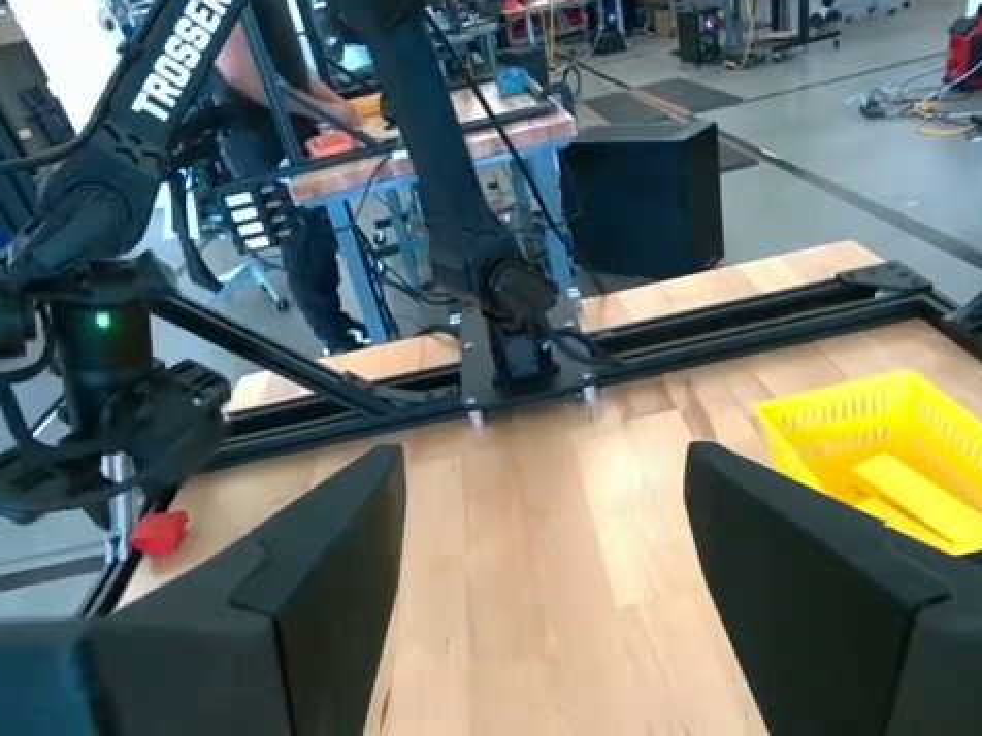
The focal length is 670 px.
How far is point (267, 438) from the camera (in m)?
0.64
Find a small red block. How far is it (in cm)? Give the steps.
Pixel: (161, 532)
Endpoints: (131, 534), (186, 534)
Span in pixels = 186 - 131 = 55 px
Actual span ≈ 4.3 cm
Depth = focal length × actual span / span in pixels = 670 × 4.3 / 55 = 52.4 cm
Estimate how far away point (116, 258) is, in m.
0.42
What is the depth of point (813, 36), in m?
5.66
